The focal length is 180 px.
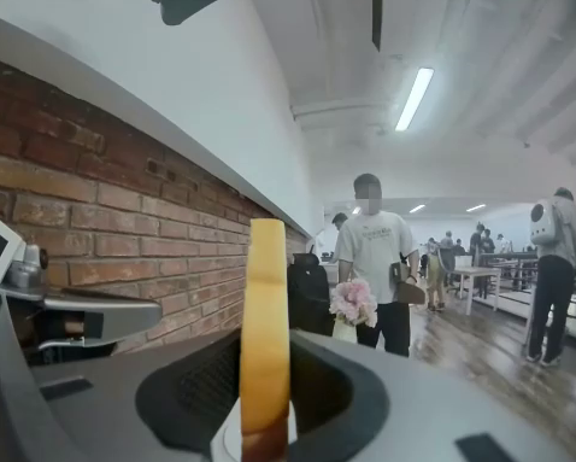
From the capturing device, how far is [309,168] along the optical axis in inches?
111.86

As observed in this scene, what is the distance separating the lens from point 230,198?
0.837 metres

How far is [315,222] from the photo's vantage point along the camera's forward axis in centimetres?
307.7

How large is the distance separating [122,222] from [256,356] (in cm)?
46.2

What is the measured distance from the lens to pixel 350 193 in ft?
10.561

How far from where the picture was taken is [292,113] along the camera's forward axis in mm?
1918

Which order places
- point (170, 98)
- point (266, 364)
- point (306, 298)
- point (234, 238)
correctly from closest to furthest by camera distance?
point (266, 364) < point (170, 98) < point (234, 238) < point (306, 298)

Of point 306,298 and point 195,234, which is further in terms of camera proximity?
point 306,298

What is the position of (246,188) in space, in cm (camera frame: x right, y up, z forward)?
(-18.7, 19.4, 80.6)

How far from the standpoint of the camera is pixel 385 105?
1.850 m

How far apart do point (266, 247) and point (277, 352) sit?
2.17 inches

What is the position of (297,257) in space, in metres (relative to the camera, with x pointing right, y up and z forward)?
(0.095, -0.276, 1.877)

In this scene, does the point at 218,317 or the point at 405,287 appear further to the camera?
the point at 405,287

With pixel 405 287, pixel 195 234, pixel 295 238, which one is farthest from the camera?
pixel 295 238

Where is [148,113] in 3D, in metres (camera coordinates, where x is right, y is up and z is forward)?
(-0.293, 0.262, 0.295)

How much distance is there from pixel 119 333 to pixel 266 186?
0.914m

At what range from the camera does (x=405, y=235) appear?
3.640 ft

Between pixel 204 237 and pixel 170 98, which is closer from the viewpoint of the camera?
pixel 170 98

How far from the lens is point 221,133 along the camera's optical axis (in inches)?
21.25

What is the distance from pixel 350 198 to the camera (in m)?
3.223

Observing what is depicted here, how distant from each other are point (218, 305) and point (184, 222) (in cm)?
37.1

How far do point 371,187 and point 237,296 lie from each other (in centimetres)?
103.9

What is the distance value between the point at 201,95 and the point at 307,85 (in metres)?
2.101
